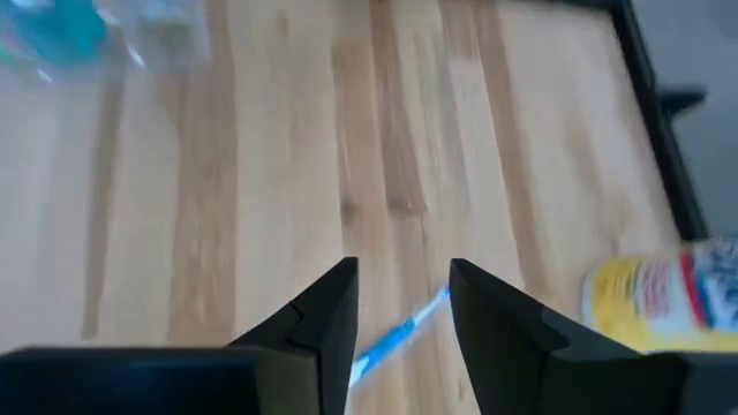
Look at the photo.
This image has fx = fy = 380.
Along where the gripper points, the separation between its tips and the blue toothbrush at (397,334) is 15.9 cm.
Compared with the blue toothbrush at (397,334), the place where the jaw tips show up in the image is higher.
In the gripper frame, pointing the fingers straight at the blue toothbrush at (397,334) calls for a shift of 1.3 cm to the right and 15.2 cm down.
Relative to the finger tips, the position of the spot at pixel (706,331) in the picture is lower.
